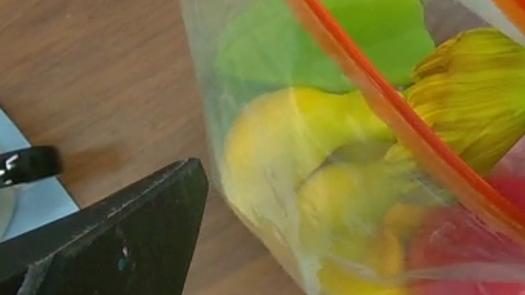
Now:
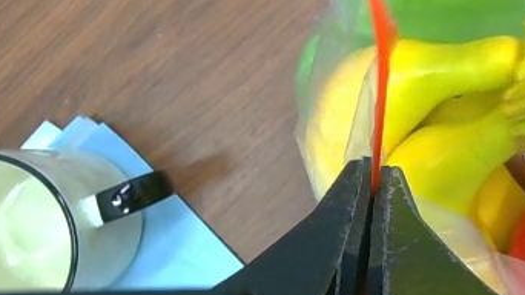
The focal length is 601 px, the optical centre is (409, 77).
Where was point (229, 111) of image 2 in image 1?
[131, 103]
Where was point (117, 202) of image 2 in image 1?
[0, 171]
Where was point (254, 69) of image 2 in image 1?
[163, 65]
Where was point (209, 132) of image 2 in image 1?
[105, 122]
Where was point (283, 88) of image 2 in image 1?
[191, 87]
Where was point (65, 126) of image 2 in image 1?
out of view
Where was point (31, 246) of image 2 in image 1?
out of view
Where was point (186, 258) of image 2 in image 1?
hidden
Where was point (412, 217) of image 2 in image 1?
on the gripper
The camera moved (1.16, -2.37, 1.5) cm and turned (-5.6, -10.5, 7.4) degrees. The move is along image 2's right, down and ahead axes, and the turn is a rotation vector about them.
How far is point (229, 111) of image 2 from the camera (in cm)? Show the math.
In image 1: (131, 103)
Lens distortion: small
Corrected for the turn = (131, 103) rotated by (5.6, 10.5, -7.4) degrees = (257, 71)
Shift in y = 71 − 111 = -40 px
Pixels from centre = 71 − 77 = -6 px
Depth = (focal length × move down − pixels from centre × move ahead) / shift = (601 × (-2.37) − (-6) × 1.5) / (-40) = (-1424.37 − (-9)) / (-40) = -1415.37 / (-40) = 35.4 cm
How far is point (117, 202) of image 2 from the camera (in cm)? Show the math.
In image 1: (0, 171)
Lens distortion: too large to triangulate
Depth by eye ≈ 27.1 cm
